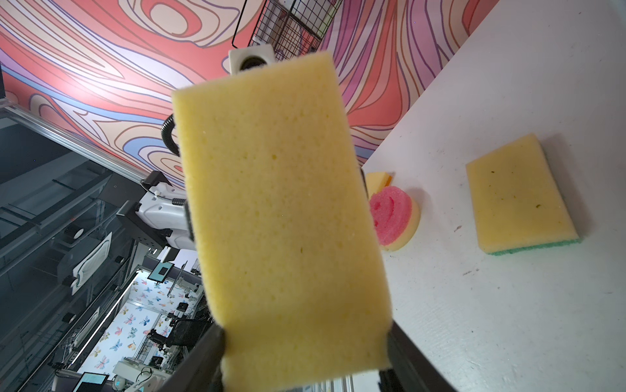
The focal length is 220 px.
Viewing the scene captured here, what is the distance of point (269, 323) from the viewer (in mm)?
82

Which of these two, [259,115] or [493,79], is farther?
[493,79]

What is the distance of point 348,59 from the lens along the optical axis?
0.54 m

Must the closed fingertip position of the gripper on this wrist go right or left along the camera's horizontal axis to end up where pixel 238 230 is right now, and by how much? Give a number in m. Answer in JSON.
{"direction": "left", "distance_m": 0.026}

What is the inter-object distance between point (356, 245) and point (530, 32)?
0.48 meters

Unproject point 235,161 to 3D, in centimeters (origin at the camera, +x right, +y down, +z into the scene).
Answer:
(-2.7, -1.3, 8.8)

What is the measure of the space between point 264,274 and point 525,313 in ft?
0.84

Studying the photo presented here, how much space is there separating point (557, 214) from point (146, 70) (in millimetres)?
771

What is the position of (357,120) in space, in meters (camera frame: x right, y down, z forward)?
(0.151, -0.193, 0.607)

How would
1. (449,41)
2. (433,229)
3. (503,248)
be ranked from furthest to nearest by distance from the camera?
(449,41) → (433,229) → (503,248)

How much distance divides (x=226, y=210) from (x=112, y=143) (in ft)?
2.55

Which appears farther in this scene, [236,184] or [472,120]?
[472,120]

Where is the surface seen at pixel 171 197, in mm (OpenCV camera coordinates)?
(-210, 3, 351)

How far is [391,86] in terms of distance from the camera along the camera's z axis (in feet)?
1.85

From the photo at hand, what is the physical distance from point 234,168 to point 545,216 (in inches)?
10.98

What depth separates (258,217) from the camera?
0.282 feet

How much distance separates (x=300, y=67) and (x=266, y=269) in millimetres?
77

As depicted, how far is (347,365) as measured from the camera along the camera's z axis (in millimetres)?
78

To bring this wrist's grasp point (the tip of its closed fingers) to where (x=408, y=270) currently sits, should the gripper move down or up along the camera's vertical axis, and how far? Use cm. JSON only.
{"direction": "down", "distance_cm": 5.4}

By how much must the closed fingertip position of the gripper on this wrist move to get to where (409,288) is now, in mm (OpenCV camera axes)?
(151, 72, 215)

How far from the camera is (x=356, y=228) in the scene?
8.4 centimetres

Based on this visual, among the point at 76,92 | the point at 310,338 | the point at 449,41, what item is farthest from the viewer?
the point at 76,92

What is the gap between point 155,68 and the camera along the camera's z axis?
542 mm

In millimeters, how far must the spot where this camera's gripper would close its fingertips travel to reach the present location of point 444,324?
241

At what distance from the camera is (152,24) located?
1.639 feet

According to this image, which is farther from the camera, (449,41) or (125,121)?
(125,121)

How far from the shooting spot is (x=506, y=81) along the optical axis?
1.076ft
